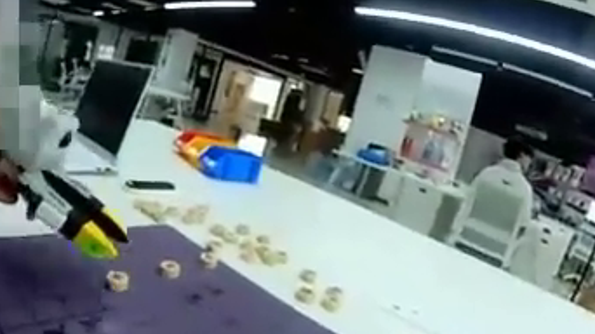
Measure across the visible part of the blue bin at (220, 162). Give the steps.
Physical size ~ 18.6 cm
Opposite edges: (198, 160), (261, 167)
Size in pixels = sqrt((261 - 198)**2 + (167 - 160)**2) = 63 px
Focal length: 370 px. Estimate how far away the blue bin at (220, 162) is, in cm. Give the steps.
Distance from the camera = focal length * physical size / size in pixels = 370 * 18.6 / 63 = 109.2 cm
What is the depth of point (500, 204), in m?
2.275
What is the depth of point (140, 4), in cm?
488.9
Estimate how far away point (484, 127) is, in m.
4.615
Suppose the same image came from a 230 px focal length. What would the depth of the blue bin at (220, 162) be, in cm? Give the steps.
Distance from the camera = focal length * physical size / size in pixels = 230 * 18.6 / 63 = 67.9 cm
